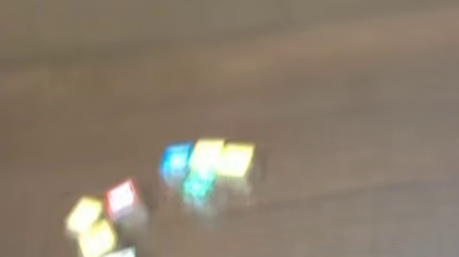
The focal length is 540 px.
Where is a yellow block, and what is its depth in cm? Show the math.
Position in the image: (85, 214)
Edges: (68, 231), (98, 200)
Size in the image = sqrt((98 - 68)^2 + (231 - 200)^2) = 43 px
Physical size ≈ 3.9 cm
Depth = focal length * physical size / size in the image = 540 * 3.9 / 43 = 49.0 cm
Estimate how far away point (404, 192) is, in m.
0.44
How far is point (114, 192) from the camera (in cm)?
51.7
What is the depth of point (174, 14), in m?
0.70
